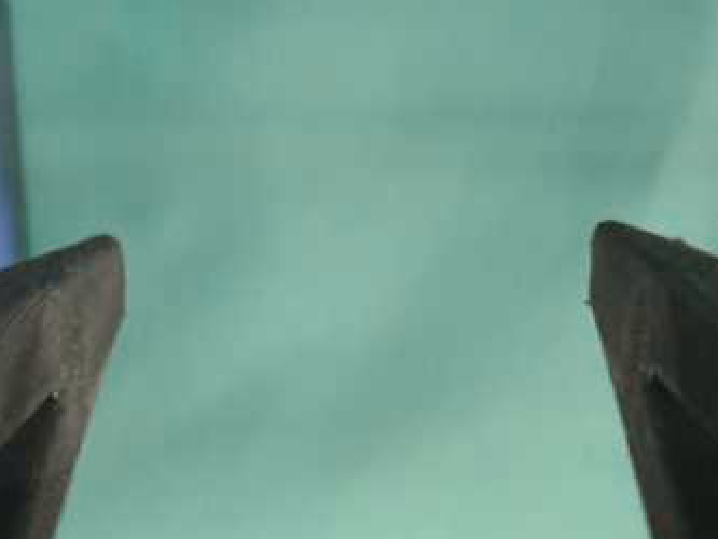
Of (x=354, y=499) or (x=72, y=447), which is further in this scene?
(x=354, y=499)

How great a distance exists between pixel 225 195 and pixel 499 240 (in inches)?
3.02

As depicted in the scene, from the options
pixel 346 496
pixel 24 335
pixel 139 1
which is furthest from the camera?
pixel 346 496

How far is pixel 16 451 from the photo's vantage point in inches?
5.18

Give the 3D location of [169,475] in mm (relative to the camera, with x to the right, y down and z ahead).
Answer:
(-57, 62, 424)

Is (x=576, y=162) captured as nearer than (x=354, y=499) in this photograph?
Yes

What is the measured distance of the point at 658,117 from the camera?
37.3cm

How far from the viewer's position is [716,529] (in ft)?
0.413

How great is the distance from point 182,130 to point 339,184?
1.77 inches

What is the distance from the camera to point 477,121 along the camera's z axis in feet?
1.227

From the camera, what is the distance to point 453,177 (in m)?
0.381

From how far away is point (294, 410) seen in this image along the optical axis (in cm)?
41.4

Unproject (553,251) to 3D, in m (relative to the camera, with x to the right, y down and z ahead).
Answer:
(0.054, -0.005, 0.391)

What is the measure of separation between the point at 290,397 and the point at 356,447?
0.085ft

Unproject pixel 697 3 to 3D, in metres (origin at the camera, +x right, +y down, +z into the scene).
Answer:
(0.087, -0.069, 0.359)

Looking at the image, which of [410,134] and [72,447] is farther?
[410,134]

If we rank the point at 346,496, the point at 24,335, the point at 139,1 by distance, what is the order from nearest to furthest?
the point at 24,335
the point at 139,1
the point at 346,496

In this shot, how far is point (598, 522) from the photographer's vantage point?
431 mm

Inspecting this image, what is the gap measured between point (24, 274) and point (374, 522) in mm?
309

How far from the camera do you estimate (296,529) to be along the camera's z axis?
0.432 meters

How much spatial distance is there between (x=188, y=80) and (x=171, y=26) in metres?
0.015

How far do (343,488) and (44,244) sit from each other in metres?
0.116

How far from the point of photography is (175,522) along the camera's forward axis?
43.1cm
